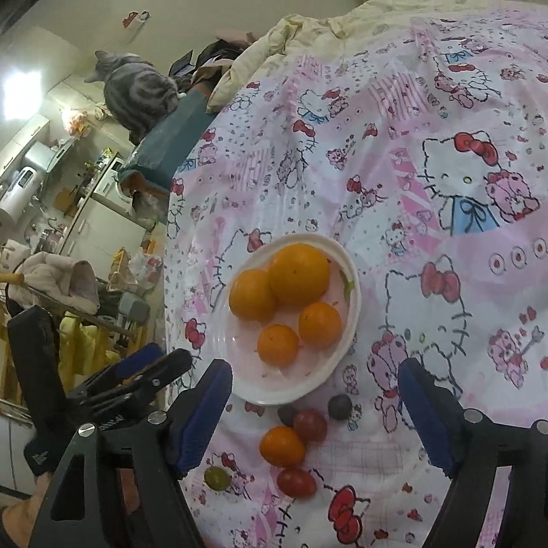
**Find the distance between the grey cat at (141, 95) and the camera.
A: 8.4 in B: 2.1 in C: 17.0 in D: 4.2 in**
C: 17.0 in

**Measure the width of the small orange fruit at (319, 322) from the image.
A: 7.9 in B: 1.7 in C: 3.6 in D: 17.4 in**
B: 1.7 in

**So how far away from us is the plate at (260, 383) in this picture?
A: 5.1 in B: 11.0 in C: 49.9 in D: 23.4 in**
B: 11.0 in

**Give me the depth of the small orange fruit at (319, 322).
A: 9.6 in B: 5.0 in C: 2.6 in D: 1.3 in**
A: 9.6 in

